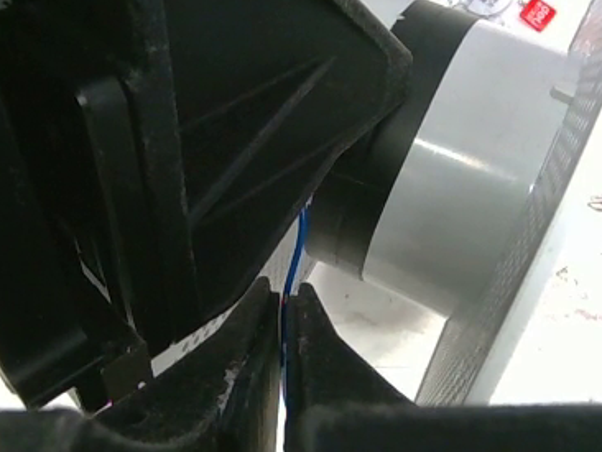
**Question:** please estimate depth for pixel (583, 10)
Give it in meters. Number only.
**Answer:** 0.282

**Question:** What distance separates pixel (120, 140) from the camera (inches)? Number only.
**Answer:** 2.8

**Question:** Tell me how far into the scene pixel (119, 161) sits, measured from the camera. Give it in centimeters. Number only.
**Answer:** 7.2

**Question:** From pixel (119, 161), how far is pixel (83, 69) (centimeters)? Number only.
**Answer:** 1.1

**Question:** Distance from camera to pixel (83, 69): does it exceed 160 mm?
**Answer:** no

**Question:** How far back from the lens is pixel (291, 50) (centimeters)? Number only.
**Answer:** 10.5

